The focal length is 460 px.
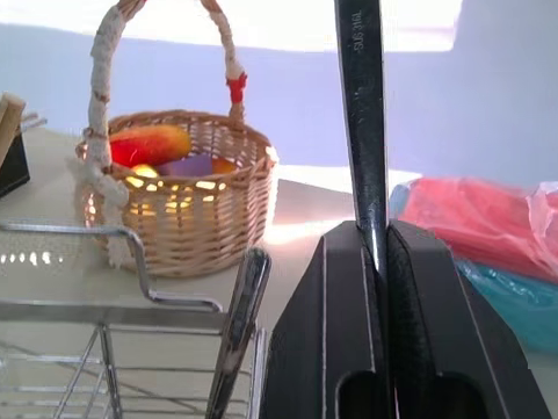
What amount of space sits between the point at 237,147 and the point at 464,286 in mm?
489

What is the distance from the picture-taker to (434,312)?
0.064 m

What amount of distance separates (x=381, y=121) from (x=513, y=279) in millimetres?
324

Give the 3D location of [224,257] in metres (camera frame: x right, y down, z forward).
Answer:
(-0.053, 0.046, 0.451)

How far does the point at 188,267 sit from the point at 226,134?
0.192 metres

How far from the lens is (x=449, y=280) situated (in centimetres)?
7.0

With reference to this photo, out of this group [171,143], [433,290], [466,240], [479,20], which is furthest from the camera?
[479,20]

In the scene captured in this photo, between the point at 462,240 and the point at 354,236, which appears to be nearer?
the point at 354,236

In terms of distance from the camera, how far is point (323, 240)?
0.082 m

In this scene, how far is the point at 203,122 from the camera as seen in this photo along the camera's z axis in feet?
1.871

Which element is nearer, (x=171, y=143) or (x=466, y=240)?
(x=466, y=240)

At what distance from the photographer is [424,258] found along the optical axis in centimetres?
7.6

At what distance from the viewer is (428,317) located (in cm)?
6.4

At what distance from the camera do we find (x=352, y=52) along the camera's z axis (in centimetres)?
9.2

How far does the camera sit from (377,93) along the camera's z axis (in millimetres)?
91

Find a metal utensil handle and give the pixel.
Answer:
(230, 365)

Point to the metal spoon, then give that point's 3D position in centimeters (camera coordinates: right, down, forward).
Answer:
[360,99], at (1.7, -2.2, 9.2)

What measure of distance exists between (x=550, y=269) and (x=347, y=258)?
1.132 ft

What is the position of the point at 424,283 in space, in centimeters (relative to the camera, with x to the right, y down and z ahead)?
(2.2, 1.1, 6.9)
